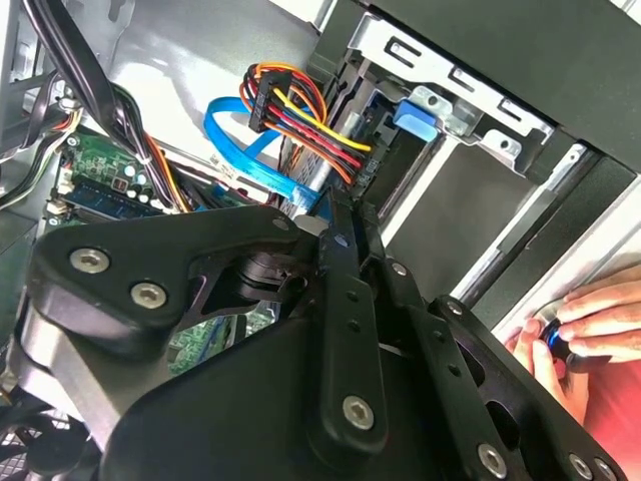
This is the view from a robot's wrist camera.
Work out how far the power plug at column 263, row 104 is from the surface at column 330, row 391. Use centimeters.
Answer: Around 11.9 centimeters.
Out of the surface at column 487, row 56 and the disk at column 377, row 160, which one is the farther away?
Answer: The disk at column 377, row 160.
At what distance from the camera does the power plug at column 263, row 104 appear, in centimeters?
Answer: Around 15.4 centimeters.
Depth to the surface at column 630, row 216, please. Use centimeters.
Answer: Around 37.0 centimeters.
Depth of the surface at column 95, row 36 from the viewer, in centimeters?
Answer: Around 21.5 centimeters.
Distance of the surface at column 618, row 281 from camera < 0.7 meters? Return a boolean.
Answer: True
